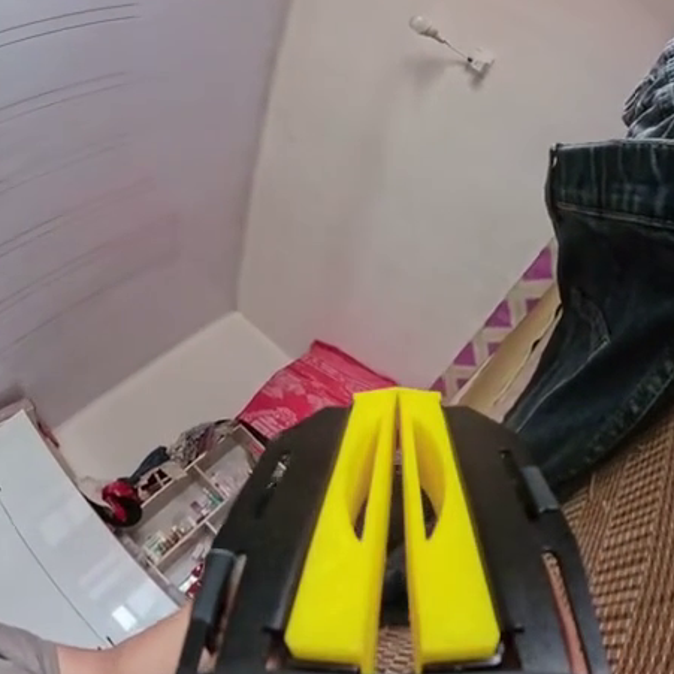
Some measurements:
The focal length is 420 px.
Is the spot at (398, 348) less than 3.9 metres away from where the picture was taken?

yep

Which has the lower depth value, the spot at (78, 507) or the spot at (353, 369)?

spot at (78, 507)

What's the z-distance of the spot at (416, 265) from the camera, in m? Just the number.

2.31

